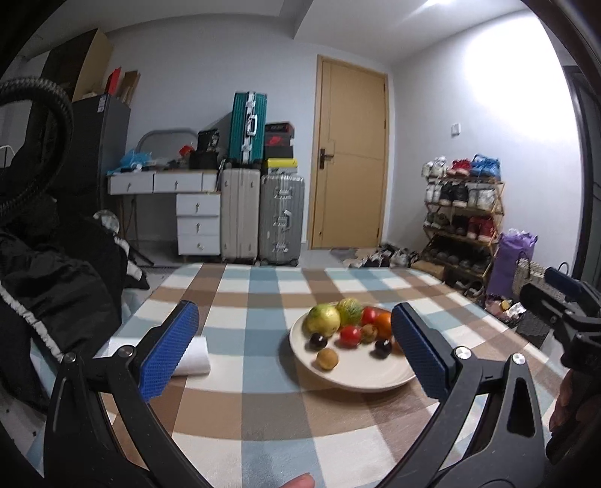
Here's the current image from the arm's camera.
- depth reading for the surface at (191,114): 206 centimetres
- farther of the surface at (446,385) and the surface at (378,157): The surface at (378,157)
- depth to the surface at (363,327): 37 centimetres
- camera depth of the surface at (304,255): 254 centimetres
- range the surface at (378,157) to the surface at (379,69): 131 centimetres
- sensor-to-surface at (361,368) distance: 29 centimetres
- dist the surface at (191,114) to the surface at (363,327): 254 centimetres
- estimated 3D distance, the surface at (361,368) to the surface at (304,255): 225 centimetres
